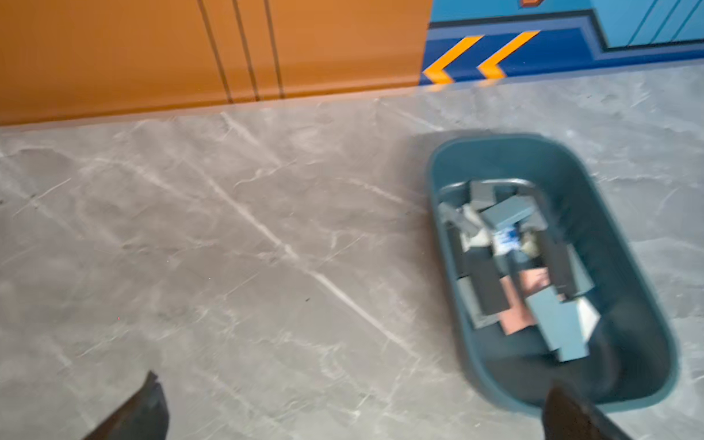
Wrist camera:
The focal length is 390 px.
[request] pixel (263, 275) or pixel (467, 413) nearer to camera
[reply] Pixel (467, 413) sits closer.
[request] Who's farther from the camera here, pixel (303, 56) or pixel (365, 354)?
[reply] Pixel (303, 56) is the farther one.
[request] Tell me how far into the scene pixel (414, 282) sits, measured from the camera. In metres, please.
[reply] It's about 0.392 m away.
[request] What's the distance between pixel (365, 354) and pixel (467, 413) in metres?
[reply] roughly 0.096 m
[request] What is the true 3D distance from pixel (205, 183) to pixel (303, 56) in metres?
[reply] approx 0.200 m
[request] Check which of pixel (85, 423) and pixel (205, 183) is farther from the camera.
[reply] Pixel (205, 183) is deeper.
